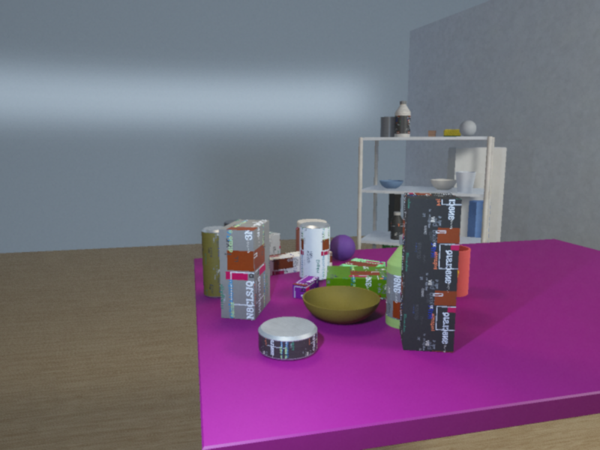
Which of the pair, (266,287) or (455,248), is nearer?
(455,248)

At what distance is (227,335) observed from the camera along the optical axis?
29.07 inches

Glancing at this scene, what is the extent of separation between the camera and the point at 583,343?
705mm

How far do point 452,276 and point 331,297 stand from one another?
26.4 cm

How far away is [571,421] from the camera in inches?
75.48

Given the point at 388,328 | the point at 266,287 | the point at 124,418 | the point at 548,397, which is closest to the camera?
the point at 548,397

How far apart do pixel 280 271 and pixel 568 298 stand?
1.923 feet

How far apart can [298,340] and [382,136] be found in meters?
1.590

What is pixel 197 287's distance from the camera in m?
0.986

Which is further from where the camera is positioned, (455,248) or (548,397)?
(455,248)

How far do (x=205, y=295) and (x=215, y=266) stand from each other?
73 millimetres

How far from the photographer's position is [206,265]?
2.970ft

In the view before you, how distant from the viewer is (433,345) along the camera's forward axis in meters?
0.677

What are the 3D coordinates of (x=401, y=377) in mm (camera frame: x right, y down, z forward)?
(129, 194, 604)

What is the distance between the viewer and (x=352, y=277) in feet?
2.984

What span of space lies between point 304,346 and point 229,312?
20.3cm

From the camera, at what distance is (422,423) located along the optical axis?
0.518 m

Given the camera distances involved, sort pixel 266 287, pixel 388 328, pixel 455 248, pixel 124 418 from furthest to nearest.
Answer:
1. pixel 124 418
2. pixel 266 287
3. pixel 388 328
4. pixel 455 248

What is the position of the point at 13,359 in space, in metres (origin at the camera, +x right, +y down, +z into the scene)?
(-1.497, 0.704, 2.485)

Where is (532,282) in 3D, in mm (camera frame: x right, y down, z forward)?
(498, 123, 1018)

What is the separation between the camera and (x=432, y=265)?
2.159 ft

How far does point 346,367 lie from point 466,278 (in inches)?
15.77
